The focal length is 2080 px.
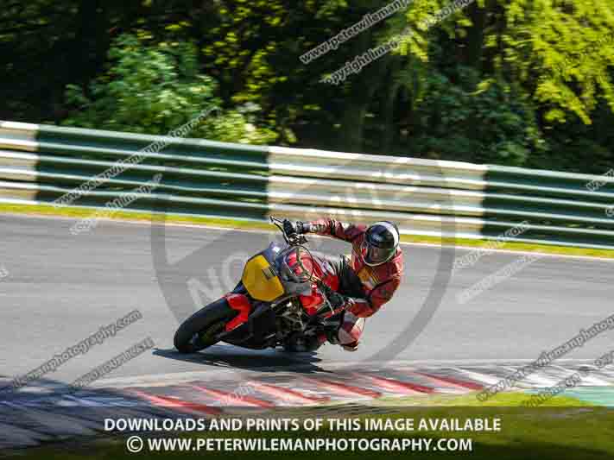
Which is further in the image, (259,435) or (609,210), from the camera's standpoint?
(609,210)

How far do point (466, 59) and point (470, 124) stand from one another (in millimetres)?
1466

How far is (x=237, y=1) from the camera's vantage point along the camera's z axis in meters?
38.3

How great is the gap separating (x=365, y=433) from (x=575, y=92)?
26090mm

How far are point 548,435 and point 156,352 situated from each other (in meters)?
4.23

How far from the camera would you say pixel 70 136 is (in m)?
27.0

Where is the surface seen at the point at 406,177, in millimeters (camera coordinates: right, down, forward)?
(1398, -741, 29253)

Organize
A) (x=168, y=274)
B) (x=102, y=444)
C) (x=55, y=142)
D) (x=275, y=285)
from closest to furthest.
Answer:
(x=102, y=444)
(x=275, y=285)
(x=168, y=274)
(x=55, y=142)

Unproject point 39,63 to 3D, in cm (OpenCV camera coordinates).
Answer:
(-504, -314, 3915)

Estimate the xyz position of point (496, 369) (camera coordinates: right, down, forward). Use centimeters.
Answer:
(168, 124, 1836)

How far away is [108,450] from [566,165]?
93.9 feet

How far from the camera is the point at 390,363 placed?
60.0 ft

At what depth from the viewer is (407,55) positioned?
34.6m

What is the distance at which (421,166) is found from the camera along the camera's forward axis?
29.4m

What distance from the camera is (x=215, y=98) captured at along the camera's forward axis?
113ft

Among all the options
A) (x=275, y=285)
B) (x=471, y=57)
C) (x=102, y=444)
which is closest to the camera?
(x=102, y=444)

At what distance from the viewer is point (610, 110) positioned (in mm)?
40917

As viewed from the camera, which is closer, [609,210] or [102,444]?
[102,444]

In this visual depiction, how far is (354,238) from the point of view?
17470mm

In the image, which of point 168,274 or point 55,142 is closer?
point 168,274

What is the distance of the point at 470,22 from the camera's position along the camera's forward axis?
35443 mm

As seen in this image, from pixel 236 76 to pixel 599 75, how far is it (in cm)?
749

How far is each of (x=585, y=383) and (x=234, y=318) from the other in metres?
3.50
